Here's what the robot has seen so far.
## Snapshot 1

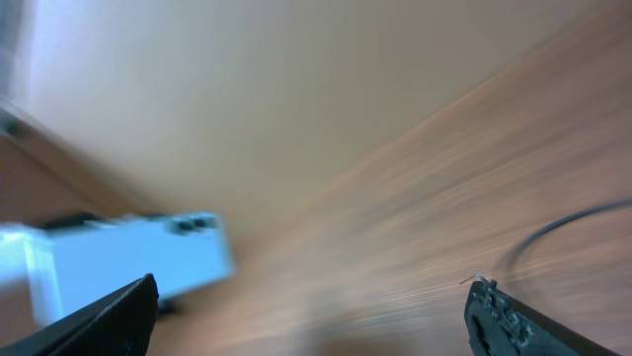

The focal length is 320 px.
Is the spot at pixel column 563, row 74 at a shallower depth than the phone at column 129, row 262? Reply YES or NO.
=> NO.
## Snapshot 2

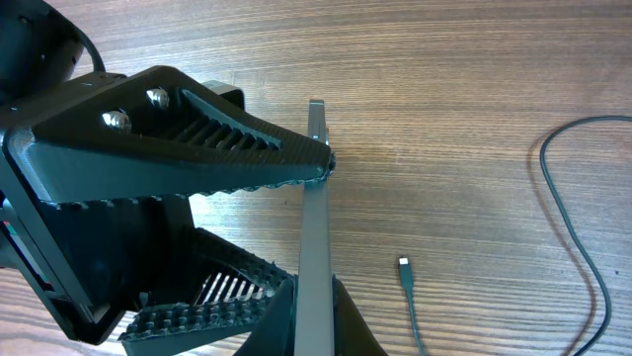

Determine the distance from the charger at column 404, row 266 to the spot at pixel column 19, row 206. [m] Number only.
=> 0.307
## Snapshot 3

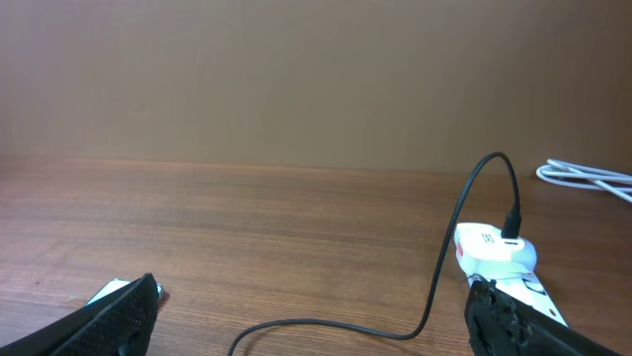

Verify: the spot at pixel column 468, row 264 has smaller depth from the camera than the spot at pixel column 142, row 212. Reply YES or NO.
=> YES.
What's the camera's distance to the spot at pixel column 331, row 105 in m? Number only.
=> 0.595
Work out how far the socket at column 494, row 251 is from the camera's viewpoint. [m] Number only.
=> 0.316
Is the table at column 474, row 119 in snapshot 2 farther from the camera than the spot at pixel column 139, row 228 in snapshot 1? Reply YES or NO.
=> YES.
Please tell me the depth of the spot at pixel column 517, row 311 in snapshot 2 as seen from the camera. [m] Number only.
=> 0.313
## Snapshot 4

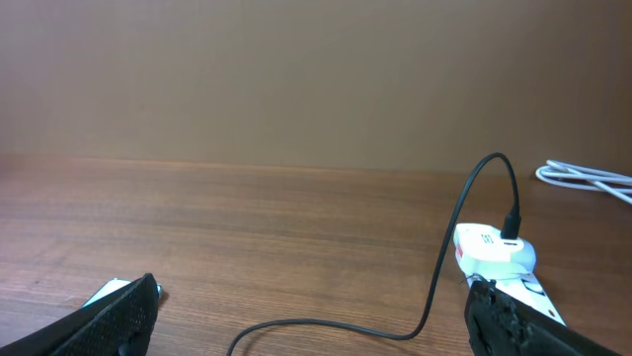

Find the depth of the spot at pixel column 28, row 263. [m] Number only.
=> 0.398
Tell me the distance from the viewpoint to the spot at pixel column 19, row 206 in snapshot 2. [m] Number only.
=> 0.091
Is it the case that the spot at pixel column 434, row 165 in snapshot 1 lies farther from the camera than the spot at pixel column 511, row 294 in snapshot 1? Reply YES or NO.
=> YES.
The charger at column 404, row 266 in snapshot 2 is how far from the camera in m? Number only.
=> 0.328
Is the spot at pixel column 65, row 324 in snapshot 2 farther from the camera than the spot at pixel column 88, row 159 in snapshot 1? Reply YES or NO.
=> NO.
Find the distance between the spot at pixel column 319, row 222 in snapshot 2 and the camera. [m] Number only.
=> 0.090
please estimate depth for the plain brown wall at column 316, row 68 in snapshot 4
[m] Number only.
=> 0.570
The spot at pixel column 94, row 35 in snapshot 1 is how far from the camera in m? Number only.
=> 0.701
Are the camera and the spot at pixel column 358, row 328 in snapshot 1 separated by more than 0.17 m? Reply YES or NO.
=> YES.
